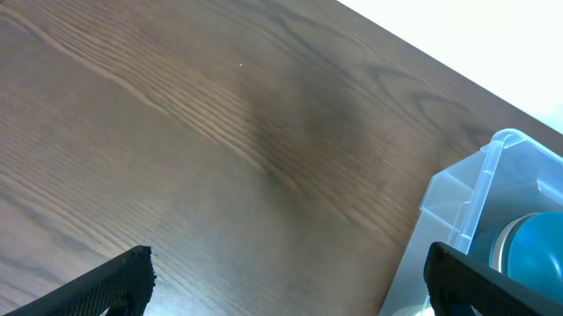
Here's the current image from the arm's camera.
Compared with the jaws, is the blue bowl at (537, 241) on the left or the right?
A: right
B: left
A

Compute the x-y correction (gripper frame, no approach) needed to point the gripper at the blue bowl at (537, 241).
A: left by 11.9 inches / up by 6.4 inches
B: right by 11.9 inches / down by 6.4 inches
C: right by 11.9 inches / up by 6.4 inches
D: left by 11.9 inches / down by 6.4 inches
B

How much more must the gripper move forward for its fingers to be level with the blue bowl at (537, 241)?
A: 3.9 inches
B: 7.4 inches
B

